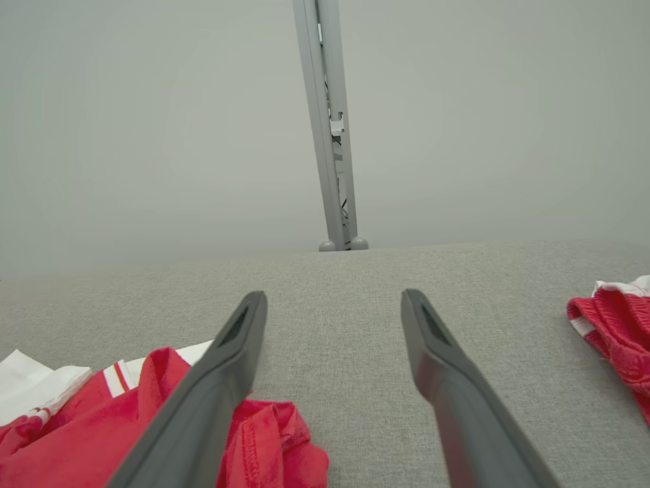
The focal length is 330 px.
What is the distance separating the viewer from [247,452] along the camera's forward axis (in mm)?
137

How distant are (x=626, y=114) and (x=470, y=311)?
1.873ft

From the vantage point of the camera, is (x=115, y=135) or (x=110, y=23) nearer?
(x=110, y=23)

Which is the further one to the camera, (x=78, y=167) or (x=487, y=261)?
(x=78, y=167)

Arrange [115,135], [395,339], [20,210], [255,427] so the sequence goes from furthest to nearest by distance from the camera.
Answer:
[20,210], [115,135], [395,339], [255,427]

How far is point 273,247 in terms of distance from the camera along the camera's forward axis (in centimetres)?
78.2

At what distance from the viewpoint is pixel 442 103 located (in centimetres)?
61.8

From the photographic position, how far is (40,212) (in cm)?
80.0

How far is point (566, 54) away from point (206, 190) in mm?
709

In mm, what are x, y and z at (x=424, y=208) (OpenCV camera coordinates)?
(211, -74, 716)

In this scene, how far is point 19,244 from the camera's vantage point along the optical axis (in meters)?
0.851

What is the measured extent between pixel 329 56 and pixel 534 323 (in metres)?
0.539

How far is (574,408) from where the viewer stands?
0.207 metres

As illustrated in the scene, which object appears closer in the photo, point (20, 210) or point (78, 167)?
point (78, 167)

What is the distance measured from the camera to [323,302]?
0.342 meters

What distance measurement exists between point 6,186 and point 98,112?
1.093 feet

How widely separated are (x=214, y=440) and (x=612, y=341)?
26.1cm

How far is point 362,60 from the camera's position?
23.64 inches

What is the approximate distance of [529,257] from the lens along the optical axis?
38.8 cm

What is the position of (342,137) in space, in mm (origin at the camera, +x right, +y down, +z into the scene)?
(34, -204, 667)

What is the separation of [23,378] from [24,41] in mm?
666

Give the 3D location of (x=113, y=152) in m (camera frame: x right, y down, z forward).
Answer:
(-0.444, -0.191, 0.714)

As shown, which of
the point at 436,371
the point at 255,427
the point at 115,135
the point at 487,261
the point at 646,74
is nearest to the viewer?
the point at 436,371
